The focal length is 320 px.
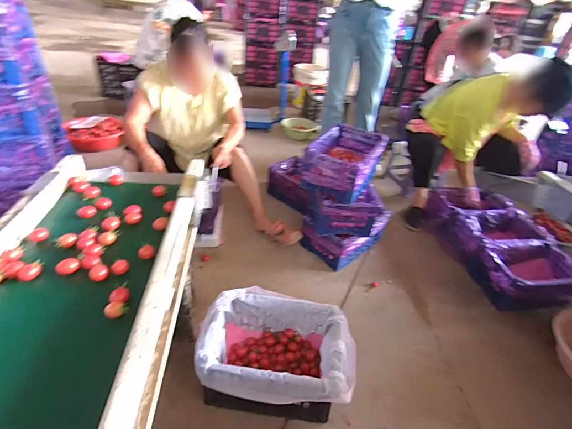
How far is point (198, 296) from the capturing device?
1.308 m

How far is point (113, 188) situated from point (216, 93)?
83.7 cm

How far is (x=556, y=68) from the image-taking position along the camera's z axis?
1375mm

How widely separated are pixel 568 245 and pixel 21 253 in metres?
2.079

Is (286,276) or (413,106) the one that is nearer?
(286,276)

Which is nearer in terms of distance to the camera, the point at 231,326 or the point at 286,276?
the point at 231,326

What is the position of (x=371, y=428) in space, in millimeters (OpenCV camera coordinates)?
(245, 613, 924)

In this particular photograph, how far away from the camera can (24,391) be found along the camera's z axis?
49.2 centimetres

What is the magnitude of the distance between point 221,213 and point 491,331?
1304mm

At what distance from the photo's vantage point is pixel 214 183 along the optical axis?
1294 millimetres

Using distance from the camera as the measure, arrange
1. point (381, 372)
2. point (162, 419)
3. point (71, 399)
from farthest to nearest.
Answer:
point (381, 372), point (162, 419), point (71, 399)

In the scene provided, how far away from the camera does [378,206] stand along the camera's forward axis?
4.260 ft

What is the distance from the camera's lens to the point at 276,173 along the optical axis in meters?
1.872

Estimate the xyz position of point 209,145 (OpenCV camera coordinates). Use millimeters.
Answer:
(-393, -358, 1698)

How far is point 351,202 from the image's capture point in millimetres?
1303

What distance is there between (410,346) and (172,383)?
2.673 feet

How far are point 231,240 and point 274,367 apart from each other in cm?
67.6

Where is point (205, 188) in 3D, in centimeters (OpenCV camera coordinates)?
(-23.6, -7.6, 96.4)

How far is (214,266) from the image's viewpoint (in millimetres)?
1431

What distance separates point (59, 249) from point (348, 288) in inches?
40.26

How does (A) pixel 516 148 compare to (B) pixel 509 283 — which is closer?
(B) pixel 509 283

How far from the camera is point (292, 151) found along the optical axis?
8.975 feet

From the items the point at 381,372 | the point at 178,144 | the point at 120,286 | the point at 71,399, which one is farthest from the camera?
the point at 178,144
